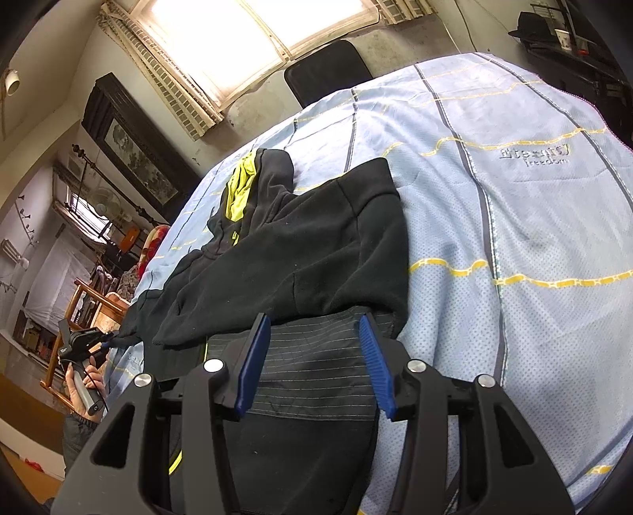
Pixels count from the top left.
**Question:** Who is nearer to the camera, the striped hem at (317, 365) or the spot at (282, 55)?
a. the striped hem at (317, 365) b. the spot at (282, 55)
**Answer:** a.

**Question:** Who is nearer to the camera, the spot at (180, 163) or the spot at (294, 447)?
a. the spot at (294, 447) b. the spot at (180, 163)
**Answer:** a.

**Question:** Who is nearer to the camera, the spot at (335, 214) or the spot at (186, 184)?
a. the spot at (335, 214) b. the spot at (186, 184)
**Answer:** a.

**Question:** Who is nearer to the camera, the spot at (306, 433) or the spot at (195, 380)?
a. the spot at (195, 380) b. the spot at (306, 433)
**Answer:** a.

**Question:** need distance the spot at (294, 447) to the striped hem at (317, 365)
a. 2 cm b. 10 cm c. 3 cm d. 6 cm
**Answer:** d.

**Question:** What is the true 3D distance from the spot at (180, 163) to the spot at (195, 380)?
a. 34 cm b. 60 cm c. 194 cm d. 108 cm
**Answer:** c.

